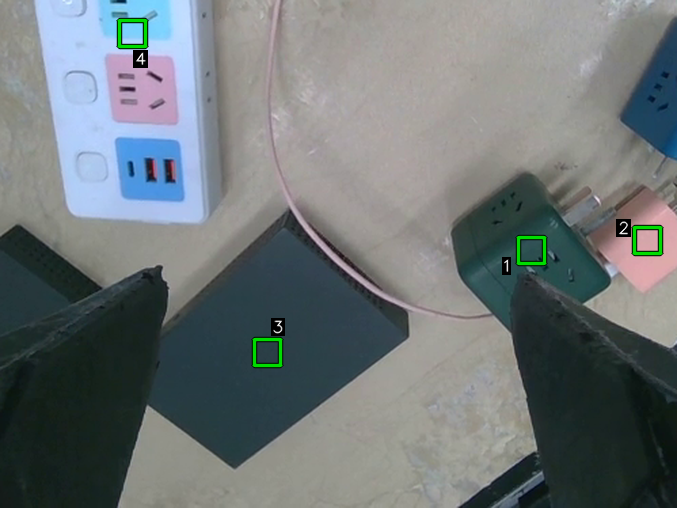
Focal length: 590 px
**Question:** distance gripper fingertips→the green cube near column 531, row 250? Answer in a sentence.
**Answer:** I estimate 15.7 centimetres.

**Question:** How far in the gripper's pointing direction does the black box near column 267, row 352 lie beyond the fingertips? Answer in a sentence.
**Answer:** That'd be 7.8 centimetres.

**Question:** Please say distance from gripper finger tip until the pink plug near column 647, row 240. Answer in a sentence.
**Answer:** It measures 22.3 centimetres.

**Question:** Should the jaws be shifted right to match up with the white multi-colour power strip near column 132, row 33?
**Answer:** nope

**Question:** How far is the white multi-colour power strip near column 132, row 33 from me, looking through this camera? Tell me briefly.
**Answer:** Depth: 27.5 centimetres.

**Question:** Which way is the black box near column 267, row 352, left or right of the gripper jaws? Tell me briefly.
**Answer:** Left, as far as I can tell.

